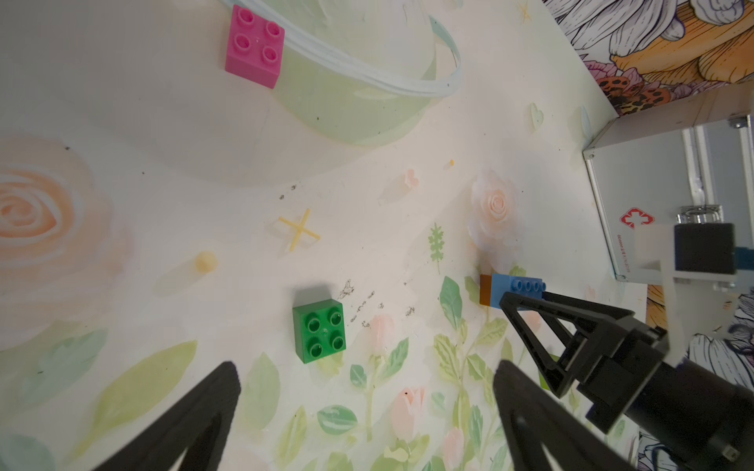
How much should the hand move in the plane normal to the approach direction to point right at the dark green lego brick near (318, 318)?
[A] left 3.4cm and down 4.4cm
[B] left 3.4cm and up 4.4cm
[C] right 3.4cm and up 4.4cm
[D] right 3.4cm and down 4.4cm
[A] left 3.4cm and down 4.4cm
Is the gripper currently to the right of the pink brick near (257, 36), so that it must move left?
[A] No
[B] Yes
[B] Yes
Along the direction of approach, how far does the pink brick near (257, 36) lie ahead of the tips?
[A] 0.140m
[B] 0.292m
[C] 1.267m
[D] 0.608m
[A] 0.140m
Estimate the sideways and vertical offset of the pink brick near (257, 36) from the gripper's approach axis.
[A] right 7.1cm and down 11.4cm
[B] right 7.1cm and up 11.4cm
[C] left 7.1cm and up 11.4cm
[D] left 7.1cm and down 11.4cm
[C] left 7.1cm and up 11.4cm
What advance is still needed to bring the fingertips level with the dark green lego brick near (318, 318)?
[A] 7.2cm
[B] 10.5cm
[A] 7.2cm
